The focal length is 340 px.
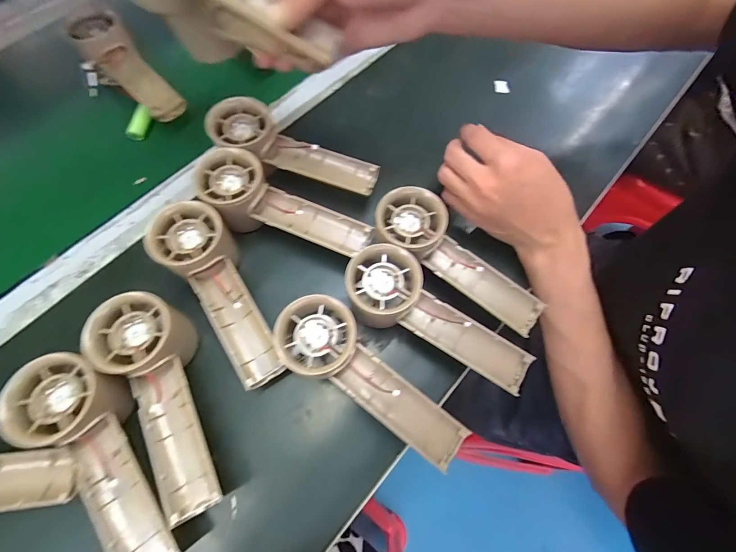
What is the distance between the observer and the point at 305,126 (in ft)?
1.31

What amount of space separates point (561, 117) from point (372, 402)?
0.42 metres

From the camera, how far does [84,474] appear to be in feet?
0.76

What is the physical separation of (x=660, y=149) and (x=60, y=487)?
0.96 m

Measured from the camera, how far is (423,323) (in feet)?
0.94

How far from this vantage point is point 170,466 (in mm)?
239

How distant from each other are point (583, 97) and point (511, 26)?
0.721ft

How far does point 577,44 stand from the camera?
0.29m

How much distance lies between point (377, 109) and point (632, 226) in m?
0.72

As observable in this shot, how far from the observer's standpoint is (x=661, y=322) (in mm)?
248

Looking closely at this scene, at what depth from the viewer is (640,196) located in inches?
29.38

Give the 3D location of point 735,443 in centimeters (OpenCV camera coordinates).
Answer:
(22.6, 10.3, 21.1)

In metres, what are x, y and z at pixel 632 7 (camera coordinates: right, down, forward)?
(0.203, -0.206, 0.263)

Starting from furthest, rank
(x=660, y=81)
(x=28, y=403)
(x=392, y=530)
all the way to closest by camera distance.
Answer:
(x=392, y=530) > (x=660, y=81) > (x=28, y=403)

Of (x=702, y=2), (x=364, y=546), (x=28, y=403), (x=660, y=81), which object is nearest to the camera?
(x=28, y=403)

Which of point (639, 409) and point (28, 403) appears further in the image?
point (639, 409)

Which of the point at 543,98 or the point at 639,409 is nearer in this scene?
the point at 639,409

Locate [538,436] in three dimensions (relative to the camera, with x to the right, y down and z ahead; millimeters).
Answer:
(232, 220, 469)

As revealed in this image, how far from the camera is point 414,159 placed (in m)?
0.45

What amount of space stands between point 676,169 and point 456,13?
662 mm

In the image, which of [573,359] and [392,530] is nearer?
[573,359]

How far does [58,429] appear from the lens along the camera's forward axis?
0.22 meters
